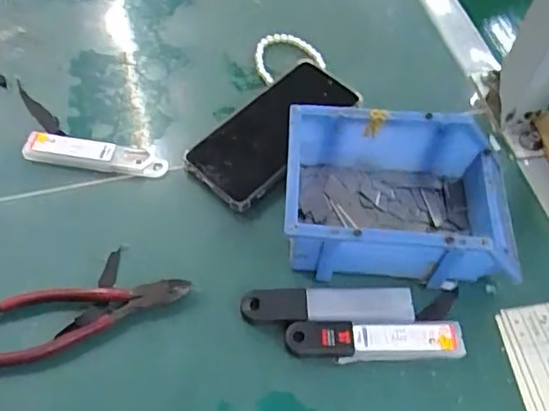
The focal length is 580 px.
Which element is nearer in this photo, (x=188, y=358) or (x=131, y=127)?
(x=188, y=358)

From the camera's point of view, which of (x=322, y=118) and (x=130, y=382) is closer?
(x=130, y=382)

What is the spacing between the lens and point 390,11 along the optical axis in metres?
0.671

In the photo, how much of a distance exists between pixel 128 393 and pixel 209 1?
17.37 inches

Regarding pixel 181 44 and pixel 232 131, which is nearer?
pixel 232 131

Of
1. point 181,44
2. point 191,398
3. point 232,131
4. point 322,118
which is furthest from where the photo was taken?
point 181,44

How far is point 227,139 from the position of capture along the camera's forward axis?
1.721ft

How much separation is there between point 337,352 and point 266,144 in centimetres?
19.7

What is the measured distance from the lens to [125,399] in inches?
16.02

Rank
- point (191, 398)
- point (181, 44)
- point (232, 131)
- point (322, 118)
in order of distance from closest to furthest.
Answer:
point (191, 398) → point (322, 118) → point (232, 131) → point (181, 44)

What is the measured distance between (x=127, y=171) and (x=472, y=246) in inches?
11.60

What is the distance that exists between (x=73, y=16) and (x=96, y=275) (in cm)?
32.2

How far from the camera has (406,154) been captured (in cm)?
49.5

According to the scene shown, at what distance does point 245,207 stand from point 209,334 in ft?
0.375

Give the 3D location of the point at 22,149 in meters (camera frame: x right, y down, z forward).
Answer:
(-0.226, -0.050, 0.516)

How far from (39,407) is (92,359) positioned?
47 mm

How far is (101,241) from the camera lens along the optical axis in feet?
1.594

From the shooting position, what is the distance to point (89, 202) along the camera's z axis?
504 mm

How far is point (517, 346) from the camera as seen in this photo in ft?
1.449

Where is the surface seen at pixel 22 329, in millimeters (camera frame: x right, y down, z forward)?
(-190, 94, 432)

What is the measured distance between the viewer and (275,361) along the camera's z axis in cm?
42.8

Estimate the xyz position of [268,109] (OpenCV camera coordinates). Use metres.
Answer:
(-0.006, -0.090, 0.540)

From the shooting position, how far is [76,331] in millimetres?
425
